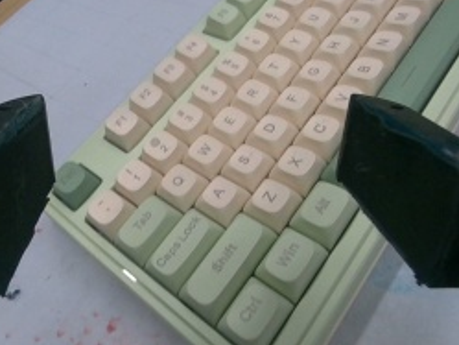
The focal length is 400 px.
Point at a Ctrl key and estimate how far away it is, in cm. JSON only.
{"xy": [251, 321], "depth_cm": 13.5}
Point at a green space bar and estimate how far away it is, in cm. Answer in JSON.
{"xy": [411, 83], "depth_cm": 16.8}
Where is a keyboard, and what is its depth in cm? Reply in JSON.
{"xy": [200, 198], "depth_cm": 16.9}
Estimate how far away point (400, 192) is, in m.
0.09
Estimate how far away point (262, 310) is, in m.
0.14
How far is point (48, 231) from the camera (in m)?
0.22
